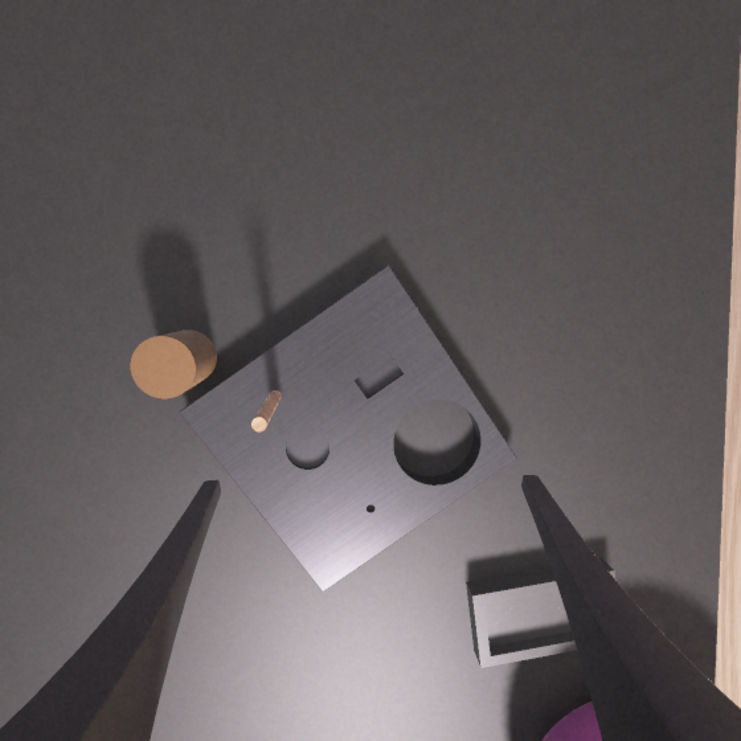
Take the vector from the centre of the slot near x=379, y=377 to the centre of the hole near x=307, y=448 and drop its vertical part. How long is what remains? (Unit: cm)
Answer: 5.6
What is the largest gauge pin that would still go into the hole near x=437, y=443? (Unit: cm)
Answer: 5.0
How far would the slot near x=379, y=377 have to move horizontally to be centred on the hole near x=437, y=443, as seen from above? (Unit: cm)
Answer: 5.0
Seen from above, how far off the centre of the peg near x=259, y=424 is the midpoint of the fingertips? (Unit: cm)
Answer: 4.1
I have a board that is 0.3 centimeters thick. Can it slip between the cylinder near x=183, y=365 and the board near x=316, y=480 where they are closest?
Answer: yes
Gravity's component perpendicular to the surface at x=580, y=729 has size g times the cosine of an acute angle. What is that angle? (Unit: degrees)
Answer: 79
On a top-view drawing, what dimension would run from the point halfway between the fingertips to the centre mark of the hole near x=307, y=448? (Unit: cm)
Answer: 4.3
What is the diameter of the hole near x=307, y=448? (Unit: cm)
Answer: 2.4
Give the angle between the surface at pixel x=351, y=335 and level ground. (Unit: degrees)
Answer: 0
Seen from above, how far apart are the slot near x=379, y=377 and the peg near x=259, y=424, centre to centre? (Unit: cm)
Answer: 5.7
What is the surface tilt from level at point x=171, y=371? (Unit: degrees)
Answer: 0
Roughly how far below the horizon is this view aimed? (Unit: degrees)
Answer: 80
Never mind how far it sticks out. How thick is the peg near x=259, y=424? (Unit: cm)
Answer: 0.6
